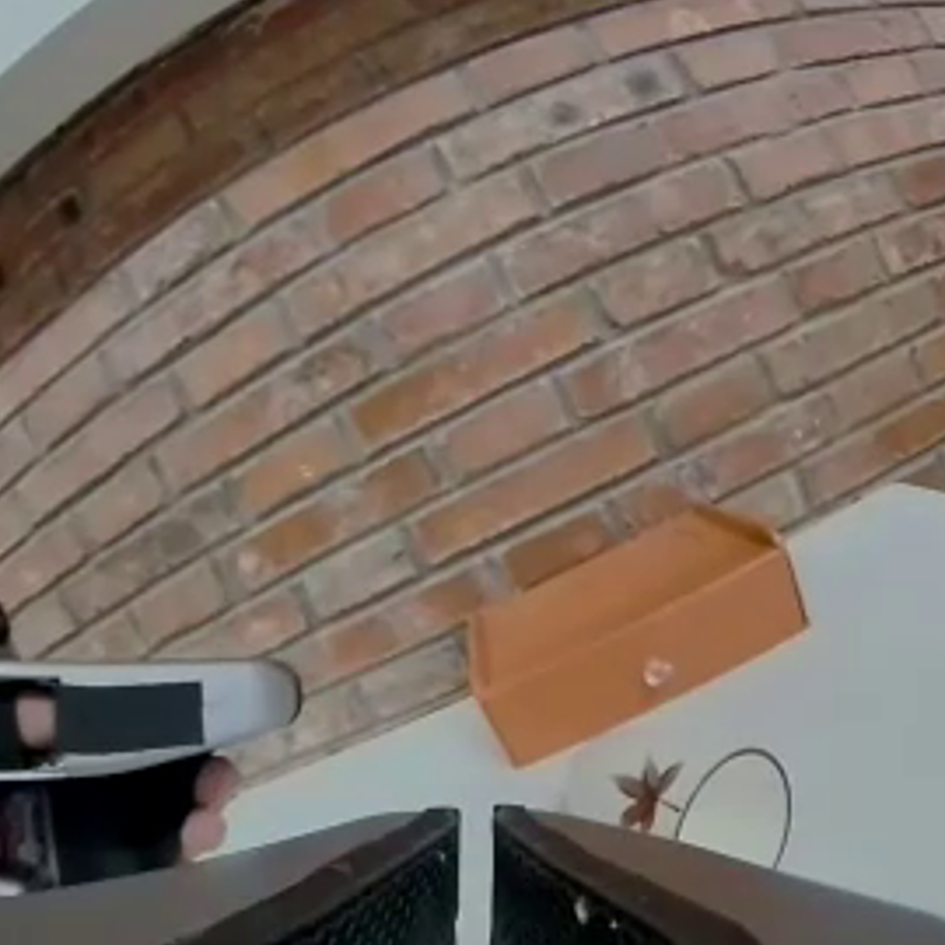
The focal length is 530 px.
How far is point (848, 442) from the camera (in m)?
0.452
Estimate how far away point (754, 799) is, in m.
0.203
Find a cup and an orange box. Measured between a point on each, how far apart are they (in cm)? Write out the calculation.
Cup: pixel (694, 796), depth ~ 19.5 cm
Orange box: pixel (642, 642), depth ~ 35.0 cm
Offset in the image plane ~ 4.9 cm
Depth offset = 35.0 - 19.5 = 15.5 cm
Total distance = sqrt(offset in the image plane**2 + depth offset**2) = sqrt(4.9**2 + 15.5**2) = 16.3 cm
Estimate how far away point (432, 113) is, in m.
0.385
